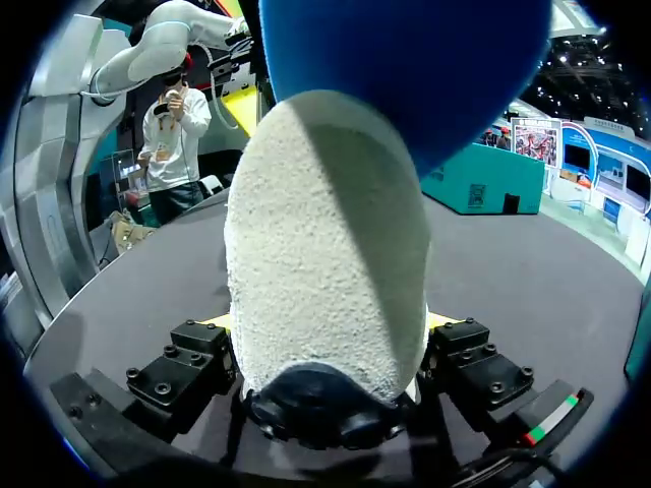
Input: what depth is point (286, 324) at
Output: Around 2.0 inches.
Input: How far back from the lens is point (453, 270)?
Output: Roughly 7.7 inches.
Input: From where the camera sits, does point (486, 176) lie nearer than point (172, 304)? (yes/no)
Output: No
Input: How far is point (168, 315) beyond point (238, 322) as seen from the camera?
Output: Point (168, 315) sits 3.3 inches further back.
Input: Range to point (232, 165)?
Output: Close to 94.8 inches.
